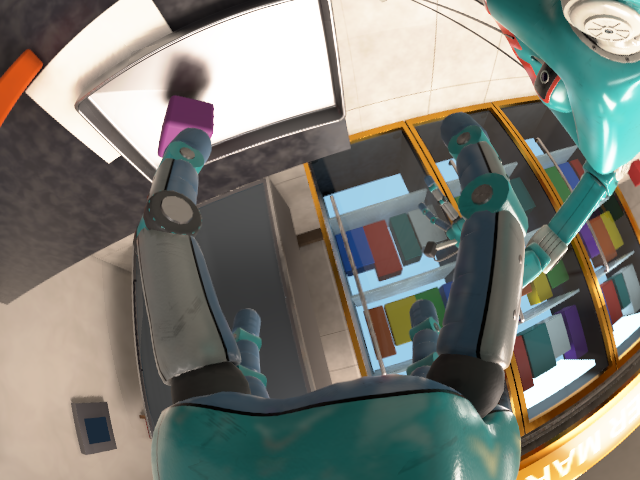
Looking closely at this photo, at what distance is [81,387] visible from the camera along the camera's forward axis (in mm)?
1693

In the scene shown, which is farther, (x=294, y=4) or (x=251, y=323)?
(x=294, y=4)

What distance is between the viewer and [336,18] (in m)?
1.10

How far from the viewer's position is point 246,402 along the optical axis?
0.04m

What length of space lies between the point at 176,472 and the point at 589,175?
2.640ft

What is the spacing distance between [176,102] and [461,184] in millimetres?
442

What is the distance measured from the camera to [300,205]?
270.5 centimetres

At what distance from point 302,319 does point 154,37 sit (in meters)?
1.77

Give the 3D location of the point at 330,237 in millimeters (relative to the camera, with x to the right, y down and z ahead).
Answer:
(69, -16, 1834)

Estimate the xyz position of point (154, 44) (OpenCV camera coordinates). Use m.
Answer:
(-0.252, -0.298, 0.297)

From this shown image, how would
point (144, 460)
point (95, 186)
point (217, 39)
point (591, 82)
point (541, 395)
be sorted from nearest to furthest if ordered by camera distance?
point (591, 82) → point (217, 39) → point (95, 186) → point (541, 395) → point (144, 460)

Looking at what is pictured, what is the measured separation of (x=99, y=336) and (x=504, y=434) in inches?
132.22

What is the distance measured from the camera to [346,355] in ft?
9.08

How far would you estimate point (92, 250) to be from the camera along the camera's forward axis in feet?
2.52

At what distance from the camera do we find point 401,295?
206.5 cm

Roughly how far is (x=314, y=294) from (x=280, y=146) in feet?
8.51

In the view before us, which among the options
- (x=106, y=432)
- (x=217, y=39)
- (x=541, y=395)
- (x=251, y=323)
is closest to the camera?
(x=251, y=323)

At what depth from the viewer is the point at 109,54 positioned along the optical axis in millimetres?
286

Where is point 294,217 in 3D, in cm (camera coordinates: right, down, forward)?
(-26.6, -23.5, 289.0)

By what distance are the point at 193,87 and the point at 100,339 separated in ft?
10.05

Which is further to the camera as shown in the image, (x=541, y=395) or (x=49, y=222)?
(x=541, y=395)

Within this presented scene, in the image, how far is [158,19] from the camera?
0.27 meters

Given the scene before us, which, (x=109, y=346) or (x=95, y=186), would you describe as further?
(x=109, y=346)
